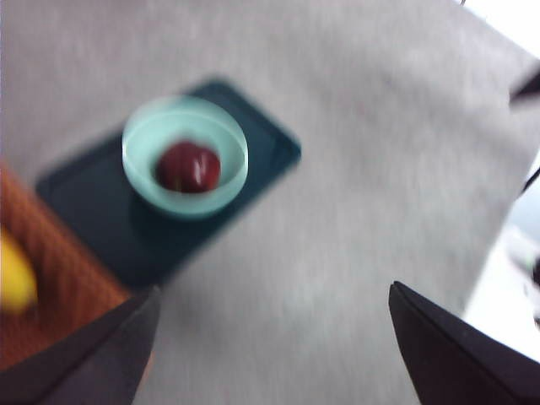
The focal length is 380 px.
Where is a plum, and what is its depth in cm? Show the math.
Location: (188, 166)
Opposite edges: (159, 161), (219, 174)
Span in pixels = sqrt((219 - 159)**2 + (174 - 161)**2) = 61 px
True span ~ 6.2 cm
Distance from the camera = focal length * true span / span in pixels = 380 * 6.2 / 61 = 38.6 cm
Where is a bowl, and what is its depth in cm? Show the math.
Location: (143, 140)
Opposite edges: (122, 157), (247, 157)
Span in pixels = 247 - 122 = 125 px
True span ~ 11.9 cm
Distance from the camera = focal length * true span / span in pixels = 380 * 11.9 / 125 = 36.2 cm
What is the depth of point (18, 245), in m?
0.33
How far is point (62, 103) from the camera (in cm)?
44.3
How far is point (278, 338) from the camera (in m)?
0.37
